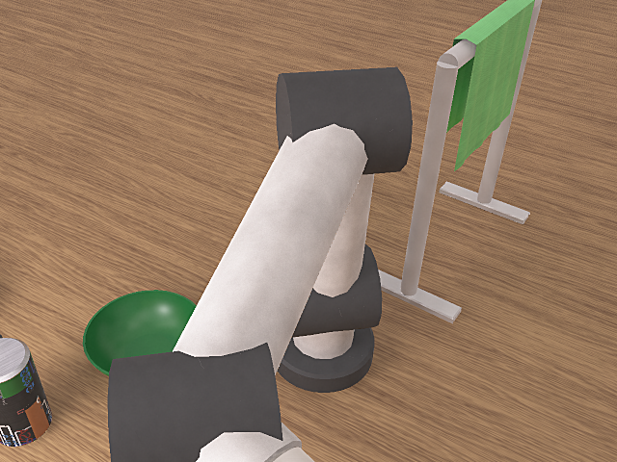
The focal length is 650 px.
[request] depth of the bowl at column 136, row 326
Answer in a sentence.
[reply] Relative to the camera, the bowl at column 136, row 326 sits at a depth of 898 mm.
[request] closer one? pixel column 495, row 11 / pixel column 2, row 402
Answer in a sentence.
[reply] Between pixel column 495, row 11 and pixel column 2, row 402, the lens is nearest to pixel column 2, row 402.
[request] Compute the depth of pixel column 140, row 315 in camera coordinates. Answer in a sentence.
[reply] Pixel column 140, row 315 sits 904 mm from the camera.
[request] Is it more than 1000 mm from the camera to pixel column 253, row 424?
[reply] nope
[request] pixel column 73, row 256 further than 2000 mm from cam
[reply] nope
